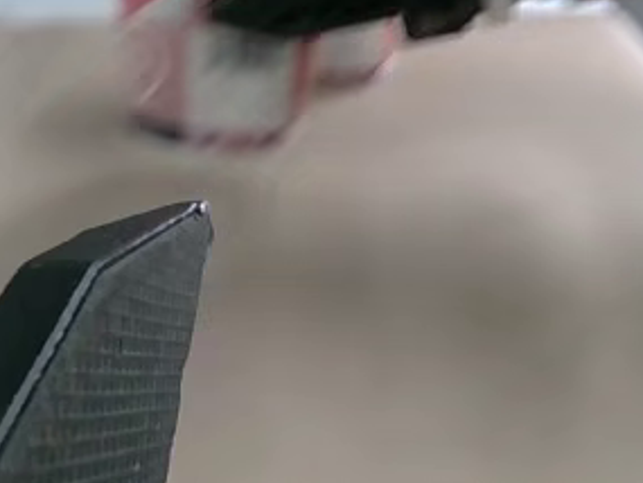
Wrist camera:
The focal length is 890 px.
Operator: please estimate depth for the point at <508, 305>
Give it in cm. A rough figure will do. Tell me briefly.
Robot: About 32 centimeters from the camera.
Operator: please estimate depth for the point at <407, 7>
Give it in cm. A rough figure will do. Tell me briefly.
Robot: 34 centimeters, roughly.
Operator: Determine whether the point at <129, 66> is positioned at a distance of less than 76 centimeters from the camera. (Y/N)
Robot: Y
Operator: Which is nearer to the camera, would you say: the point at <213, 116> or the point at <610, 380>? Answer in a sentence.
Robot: The point at <610, 380> is closer to the camera.
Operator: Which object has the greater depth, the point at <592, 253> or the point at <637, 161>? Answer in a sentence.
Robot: The point at <637, 161> is further away.
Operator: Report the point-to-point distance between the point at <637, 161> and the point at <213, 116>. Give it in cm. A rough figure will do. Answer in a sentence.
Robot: My estimate is 19 centimeters.
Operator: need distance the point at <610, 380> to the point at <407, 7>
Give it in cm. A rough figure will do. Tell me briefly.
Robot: approx 16 centimeters
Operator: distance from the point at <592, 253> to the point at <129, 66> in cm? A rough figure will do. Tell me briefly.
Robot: Approximately 20 centimeters.
